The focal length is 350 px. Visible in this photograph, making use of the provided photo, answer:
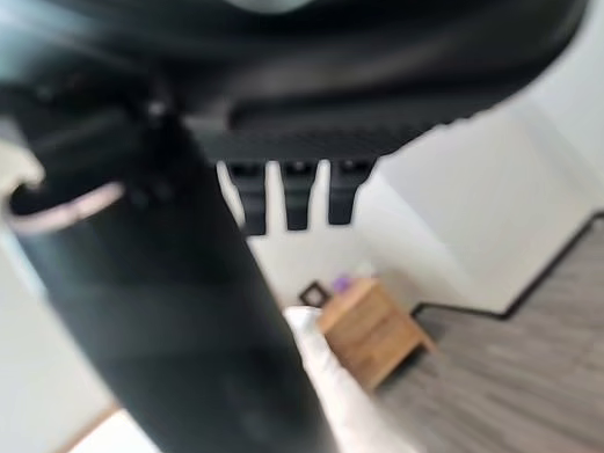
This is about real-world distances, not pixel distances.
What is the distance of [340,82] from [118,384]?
0.07 metres

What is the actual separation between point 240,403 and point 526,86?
0.08 m

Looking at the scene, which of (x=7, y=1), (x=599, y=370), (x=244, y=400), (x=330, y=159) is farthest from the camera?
(x=599, y=370)

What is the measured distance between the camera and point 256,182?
0.14 m

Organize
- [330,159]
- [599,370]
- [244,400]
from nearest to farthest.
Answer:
[244,400], [330,159], [599,370]

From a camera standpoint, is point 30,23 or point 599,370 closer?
point 30,23

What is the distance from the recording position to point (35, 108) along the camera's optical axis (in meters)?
0.05

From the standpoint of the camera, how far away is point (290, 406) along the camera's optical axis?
7.4 cm

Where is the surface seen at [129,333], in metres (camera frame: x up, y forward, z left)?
(-0.018, 0.059, 0.030)

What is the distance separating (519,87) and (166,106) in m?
0.07

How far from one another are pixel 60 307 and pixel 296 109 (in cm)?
5.4

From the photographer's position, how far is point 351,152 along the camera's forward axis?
0.10 metres

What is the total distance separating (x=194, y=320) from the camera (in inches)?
2.41

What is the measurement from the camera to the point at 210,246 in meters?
0.06

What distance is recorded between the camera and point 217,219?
65mm

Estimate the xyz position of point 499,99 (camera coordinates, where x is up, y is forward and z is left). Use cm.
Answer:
(2.5, 7.1, -3.9)

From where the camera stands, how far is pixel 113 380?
0.206ft

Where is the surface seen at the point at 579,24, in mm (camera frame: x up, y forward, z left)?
(38, 67, -52)

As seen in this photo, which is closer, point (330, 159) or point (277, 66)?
point (277, 66)

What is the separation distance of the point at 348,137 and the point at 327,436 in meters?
0.07

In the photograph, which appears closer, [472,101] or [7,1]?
[7,1]

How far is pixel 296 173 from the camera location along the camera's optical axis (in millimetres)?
144
